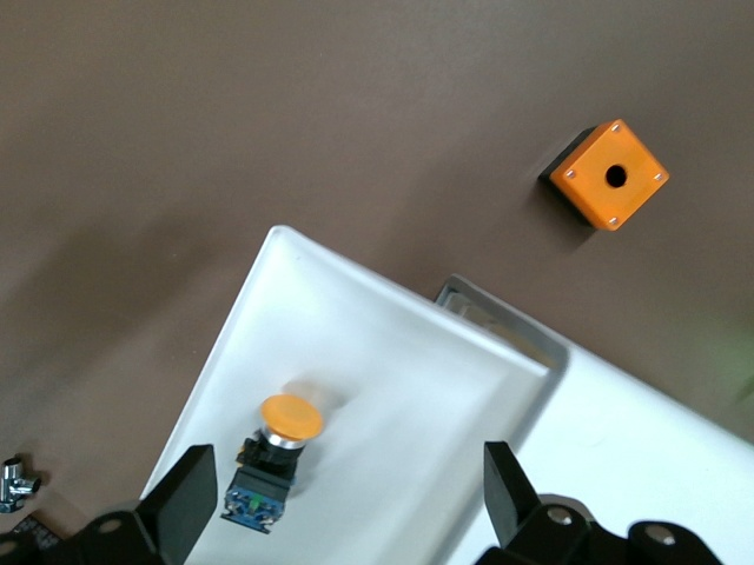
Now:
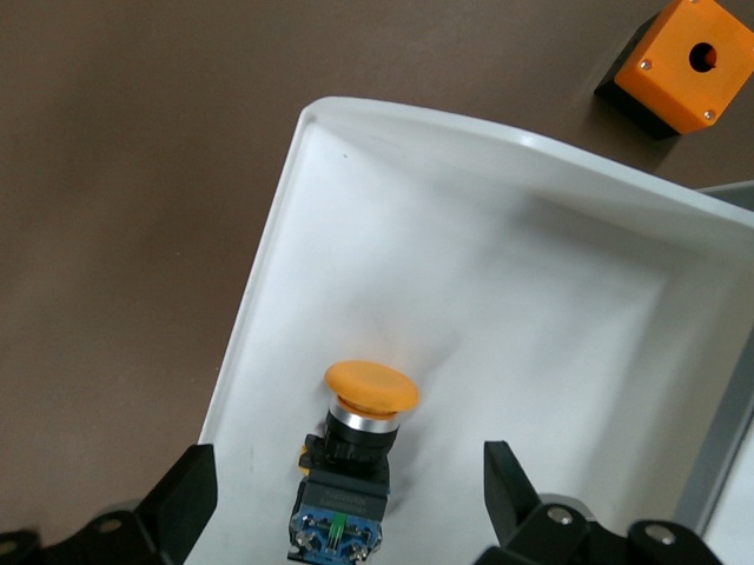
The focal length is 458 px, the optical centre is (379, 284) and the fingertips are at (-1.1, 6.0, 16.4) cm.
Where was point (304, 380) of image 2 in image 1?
[250, 401]
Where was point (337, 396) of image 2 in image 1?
[266, 421]
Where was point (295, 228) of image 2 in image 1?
[256, 302]
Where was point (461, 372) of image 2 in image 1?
[357, 412]
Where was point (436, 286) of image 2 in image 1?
[348, 353]
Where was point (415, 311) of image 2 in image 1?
[331, 367]
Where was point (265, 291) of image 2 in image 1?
[231, 340]
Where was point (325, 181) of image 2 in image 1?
[282, 273]
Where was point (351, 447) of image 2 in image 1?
[270, 455]
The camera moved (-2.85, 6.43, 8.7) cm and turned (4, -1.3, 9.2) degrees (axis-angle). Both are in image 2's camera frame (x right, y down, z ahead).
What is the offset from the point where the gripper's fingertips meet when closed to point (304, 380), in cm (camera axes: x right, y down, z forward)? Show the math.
In image 1: (250, 401)
Lens distortion: small
Corrected for the turn = (250, 401) rotated by (-4, 1.3, -9.2) degrees = (282, 454)
Disparity in y = 454 − 380 = 74 px
Pixels from centre = 454 − 284 = 170 px
Depth = (focal length × move down − pixels from centre × move ahead) / disparity = (458 × 6.43 − 170 × 8.7) / 74 = (2944.94 − 1479) / 74 = 1465.94 / 74 = 19.8 cm
Right of the camera = (x − centre x) × depth / focal length = (304 − 379) × 19.8 / 458 = -3.2 cm
Down from the camera = (y − centre y) × depth / focal length = (380 − 284) × 19.8 / 458 = 4.2 cm
Offset = (right, down, depth) − fingertips = (-3.2, 4.2, 19.8) − (-1.1, 6.0, 16.4) = (-2.1, -1.8, 3.4) cm
Between the fingers? no
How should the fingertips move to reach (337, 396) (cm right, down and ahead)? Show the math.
In image 1: (266, 421)
Lens distortion: small
Corrected for the turn = (266, 421) rotated by (-4, 1.3, -9.2) degrees = (301, 472)
Disparity in y = 472 − 396 = 76 px
Pixels from centre = 472 − 284 = 188 px
Depth = (focal length × move down − pixels from centre × move ahead) / disparity = (458 × 6.43 − 188 × 8.7) / 76 = (2944.94 − 1635.6) / 76 = 1309.34 / 76 = 17.2 cm
Right of the camera = (x − centre x) × depth / focal length = (337 − 379) × 17.2 / 458 = -1.6 cm
Down from the camera = (y − centre y) × depth / focal length = (396 − 284) × 17.2 / 458 = 4.2 cm
Offset = (right, down, depth) − fingertips = (-1.6, 4.2, 17.2) − (-1.1, 6.0, 16.4) = (-0.5, -1.8, 0.8) cm
Between the fingers? maybe
